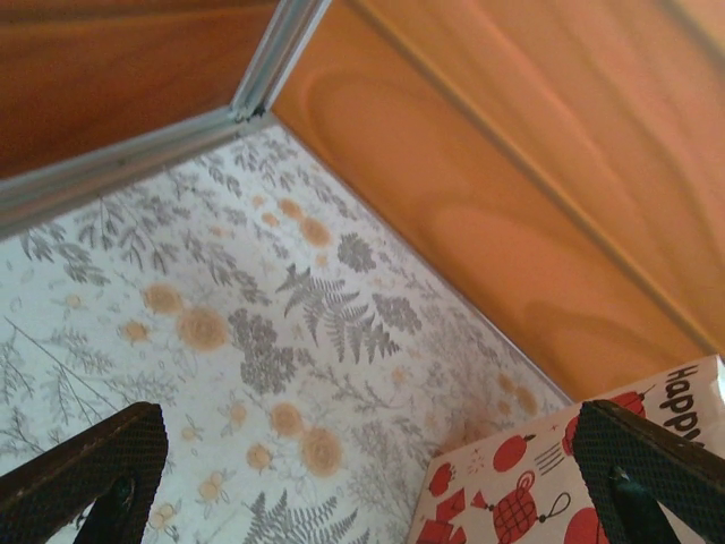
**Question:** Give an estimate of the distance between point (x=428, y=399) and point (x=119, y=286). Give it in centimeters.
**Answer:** 32.6

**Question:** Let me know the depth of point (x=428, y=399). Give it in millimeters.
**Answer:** 487

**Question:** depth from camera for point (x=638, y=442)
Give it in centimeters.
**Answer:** 7.4

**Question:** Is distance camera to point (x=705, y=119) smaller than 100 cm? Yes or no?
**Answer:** yes

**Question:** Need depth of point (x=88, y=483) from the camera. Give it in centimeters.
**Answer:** 7.1

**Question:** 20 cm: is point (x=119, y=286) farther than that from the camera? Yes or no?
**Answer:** yes

